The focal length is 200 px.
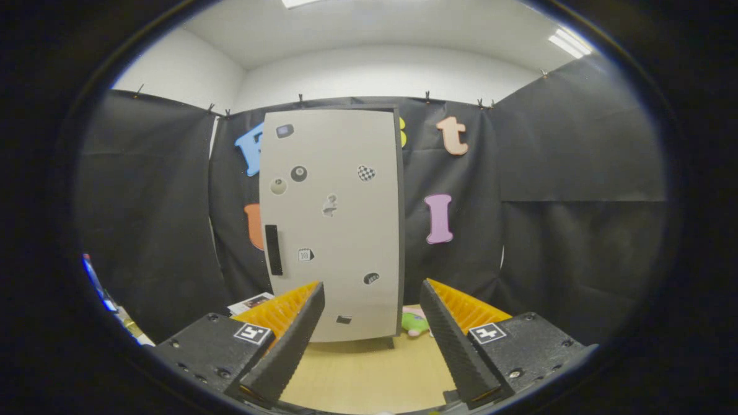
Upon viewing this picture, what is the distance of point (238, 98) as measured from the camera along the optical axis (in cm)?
125.5

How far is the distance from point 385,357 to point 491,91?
198.9cm

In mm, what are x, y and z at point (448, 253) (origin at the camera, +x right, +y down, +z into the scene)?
(481, 317, 1127)

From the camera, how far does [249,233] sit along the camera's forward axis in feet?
3.347

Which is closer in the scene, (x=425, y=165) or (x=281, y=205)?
(x=281, y=205)

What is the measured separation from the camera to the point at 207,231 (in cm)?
95.4

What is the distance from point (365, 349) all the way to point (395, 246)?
52.5cm

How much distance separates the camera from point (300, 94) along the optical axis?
1137 mm

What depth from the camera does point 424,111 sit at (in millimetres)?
1131

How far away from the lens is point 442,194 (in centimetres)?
112.4

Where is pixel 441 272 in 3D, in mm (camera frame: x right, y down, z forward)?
(447, 460, 1135)

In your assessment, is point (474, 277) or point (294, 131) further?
point (474, 277)

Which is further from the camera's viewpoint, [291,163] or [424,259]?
[424,259]

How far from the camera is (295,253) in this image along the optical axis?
1.639 feet

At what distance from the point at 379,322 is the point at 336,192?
48.4cm

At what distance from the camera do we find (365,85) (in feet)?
3.933

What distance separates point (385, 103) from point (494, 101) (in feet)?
2.777

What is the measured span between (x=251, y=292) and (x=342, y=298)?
86.3 cm

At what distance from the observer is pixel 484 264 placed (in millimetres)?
1109

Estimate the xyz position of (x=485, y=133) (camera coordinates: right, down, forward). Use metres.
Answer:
(0.771, -0.567, 1.104)

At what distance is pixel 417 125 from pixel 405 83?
0.437 meters
